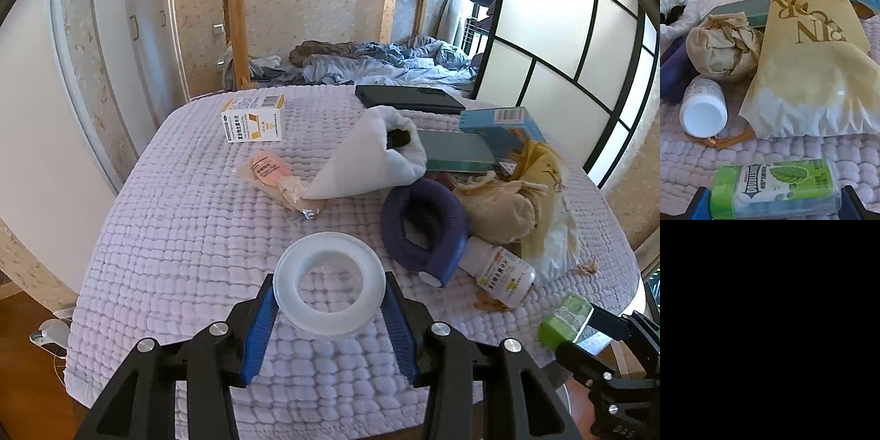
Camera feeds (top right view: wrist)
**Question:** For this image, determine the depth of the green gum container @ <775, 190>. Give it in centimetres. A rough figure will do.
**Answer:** about 11 cm

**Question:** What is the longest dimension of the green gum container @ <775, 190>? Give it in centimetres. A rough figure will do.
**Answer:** about 6 cm

